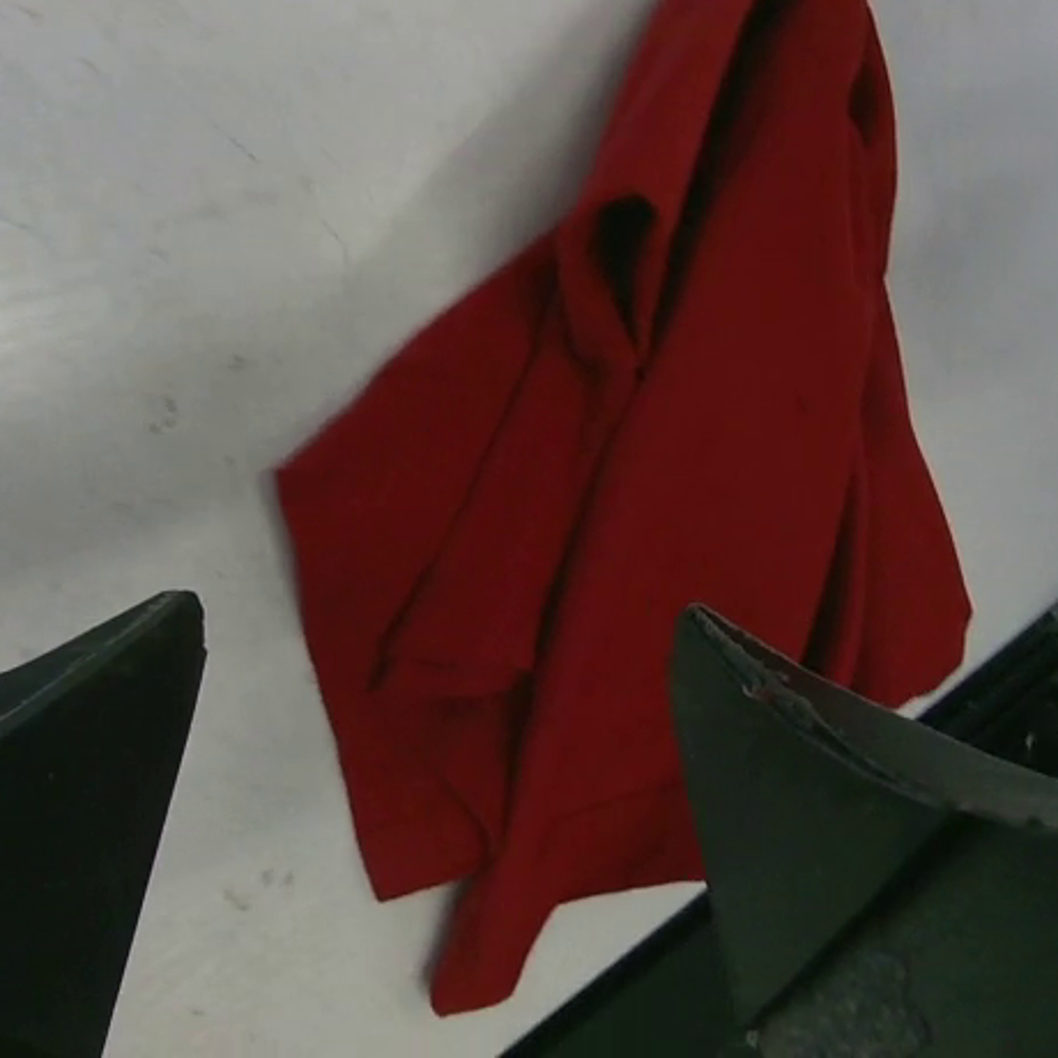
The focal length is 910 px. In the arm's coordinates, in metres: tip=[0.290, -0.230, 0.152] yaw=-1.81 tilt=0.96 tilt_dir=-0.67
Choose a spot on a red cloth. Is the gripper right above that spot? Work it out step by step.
Red cloth: pixel (654, 424)
Where the gripper would land: (217, 552)
Offset right in the image ≈ 0.125 m
Offset up in the image ≈ 0.039 m
Image right, in the arm's axes = (cos(yaw), sin(yaw)) = (cos(-1.81), sin(-1.81)) = (-0.237, -0.972)
Image up, in the arm's axes = (-sin(yaw), cos(yaw)) = (0.972, -0.237)
Move = offset right * image right + offset up * image up = 0.125 * (-0.237, -0.972) + 0.039 * (0.972, -0.237) = (0.008, -0.131) m
Target = tip + move = (0.290, -0.230) + (0.008, -0.131) = (0.298, -0.361) m
Length of the move = sqrt(0.008^2 + (-0.131)^2) = 0.131 m
Lined up (within 0.02 m)? 0.131 >= 0.02, so no
